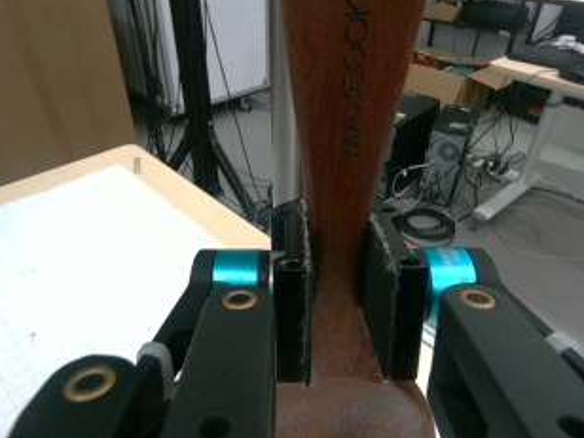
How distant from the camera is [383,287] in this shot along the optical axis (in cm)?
8.1

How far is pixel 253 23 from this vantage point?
237.9cm

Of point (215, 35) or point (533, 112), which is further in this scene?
point (533, 112)

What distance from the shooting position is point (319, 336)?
0.108 meters

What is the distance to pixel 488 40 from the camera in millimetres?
2817

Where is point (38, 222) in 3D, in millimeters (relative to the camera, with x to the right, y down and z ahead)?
(-386, 6, 622)

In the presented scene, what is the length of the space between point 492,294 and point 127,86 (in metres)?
2.522

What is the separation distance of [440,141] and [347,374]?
168.1cm

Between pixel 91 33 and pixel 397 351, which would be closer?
pixel 397 351

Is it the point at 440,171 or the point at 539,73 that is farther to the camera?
the point at 440,171

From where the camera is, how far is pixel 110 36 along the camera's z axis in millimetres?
1829

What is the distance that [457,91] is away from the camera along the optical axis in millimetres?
2266

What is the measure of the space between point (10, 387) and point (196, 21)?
4.246ft

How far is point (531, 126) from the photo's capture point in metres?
2.490

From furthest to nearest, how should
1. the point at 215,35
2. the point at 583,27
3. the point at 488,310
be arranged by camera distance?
the point at 215,35 → the point at 583,27 → the point at 488,310

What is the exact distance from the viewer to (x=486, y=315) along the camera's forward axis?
0.063 metres

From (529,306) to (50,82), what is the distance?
6.757ft

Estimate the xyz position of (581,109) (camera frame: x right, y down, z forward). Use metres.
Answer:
(1.096, -0.417, 1.557)

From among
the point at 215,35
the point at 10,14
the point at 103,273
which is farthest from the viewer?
the point at 215,35

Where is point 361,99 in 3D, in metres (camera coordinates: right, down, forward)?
(0.012, -0.021, 0.072)

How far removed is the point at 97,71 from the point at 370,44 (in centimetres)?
210.7

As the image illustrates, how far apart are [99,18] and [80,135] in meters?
0.534

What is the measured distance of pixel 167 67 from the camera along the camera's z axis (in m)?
2.005
